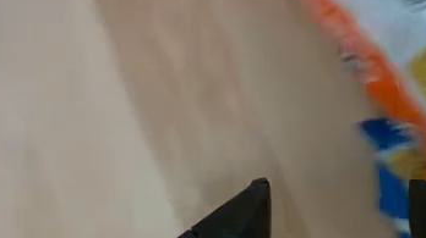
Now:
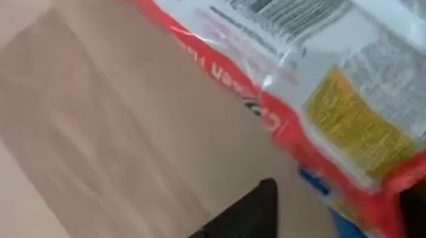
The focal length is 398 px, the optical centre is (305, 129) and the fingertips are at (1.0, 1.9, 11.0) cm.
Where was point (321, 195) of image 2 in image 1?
[377, 149]
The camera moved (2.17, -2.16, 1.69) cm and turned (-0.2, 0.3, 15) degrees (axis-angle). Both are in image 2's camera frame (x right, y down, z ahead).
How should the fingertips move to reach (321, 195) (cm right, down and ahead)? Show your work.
Same point in image 1: (377, 149)
Lens distortion: small
Without the rotation = (377, 149) rotated by (0.2, -0.3, -15) degrees = (377, 129)
Disparity in y = 129 - 195 = -66 px
Pixels from centre = 129 - 129 = 0 px
Depth = (focal length * move down - pixels from centre * move ahead) / disparity = (398 * (-2.16) - 0 * 1.69) / (-66) = (-859.68 - 0) / (-66) = -859.68 / (-66) = 13.0 cm
Right of the camera = (x - centre x) * depth / focal length = (321 - 305) * 13.0 / 398 = 0.5 cm
Down from the camera = (y - centre y) * depth / focal length = (195 - 129) * 13.0 / 398 = 2.2 cm
Offset = (right, down, depth) - fingertips = (0.5, 2.2, 13.0) - (1.0, 1.9, 11.0) = (-0.5, 0.3, 2.0) cm
Between the fingers? no
